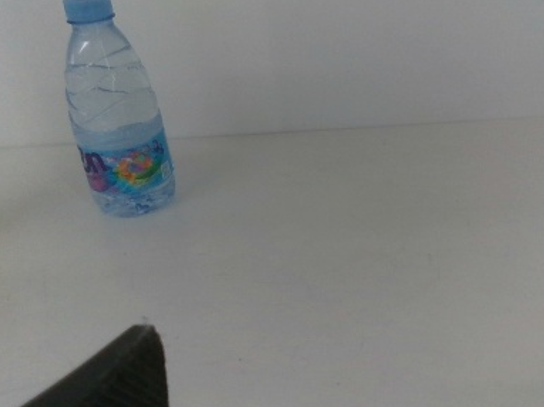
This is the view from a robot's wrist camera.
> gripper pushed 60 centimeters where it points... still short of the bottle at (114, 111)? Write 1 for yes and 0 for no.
0
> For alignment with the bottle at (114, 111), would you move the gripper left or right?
Left.
